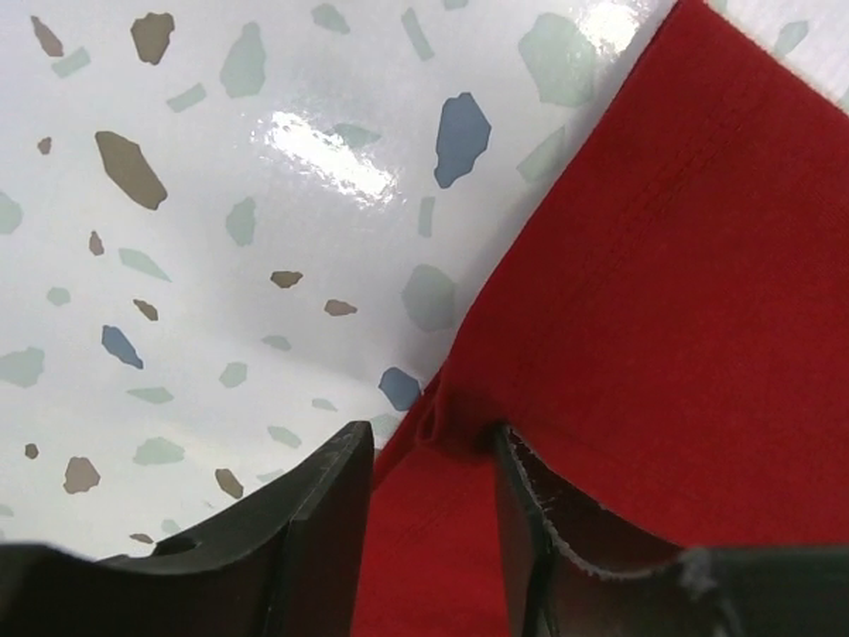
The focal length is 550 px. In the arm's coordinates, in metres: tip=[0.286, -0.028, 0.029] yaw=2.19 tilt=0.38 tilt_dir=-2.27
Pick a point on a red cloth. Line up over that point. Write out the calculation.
Red cloth: pixel (685, 331)
Going straight down, the gripper lands at: (436, 410)
Error right in the picture ~ 0.066 m
Error up in the picture ~ 0.027 m
Picture right, in the arm's axes = (cos(yaw), sin(yaw)) = (cos(2.19), sin(2.19)) = (-0.580, 0.814)
Picture up, in the arm's axes = (-sin(yaw), cos(yaw)) = (-0.814, -0.580)
Move = error right * picture right + error up * picture up = 0.066 * (-0.580, 0.814) + 0.027 * (-0.814, -0.580) = (-0.060, 0.038) m
Target = tip + move = (0.286, -0.028) + (-0.060, 0.038) = (0.226, 0.010) m
Distance to move = sqrt((-0.060)**2 + 0.038**2) = 0.071 m
Lined up before moving (within 0.02 m)? 0.071 >= 0.02, so no
